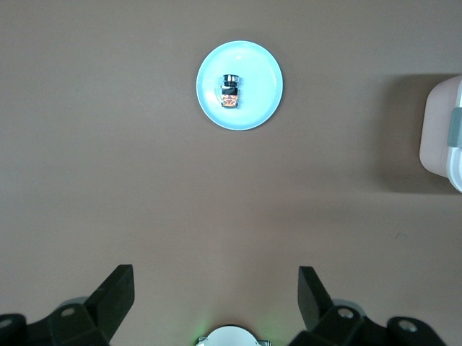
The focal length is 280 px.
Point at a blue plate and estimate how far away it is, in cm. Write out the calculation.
Position in the image: (246, 59)
Endpoints: (239, 41), (239, 130)
Size in pixels = 130 - 41 = 89 px
Actual size ~ 18.7 cm
Distance = focal length * actual size / size in pixels = 280 * 18.7 / 89 = 58.8 cm
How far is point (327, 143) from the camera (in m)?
0.627
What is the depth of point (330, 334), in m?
0.090
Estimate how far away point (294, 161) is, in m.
0.639
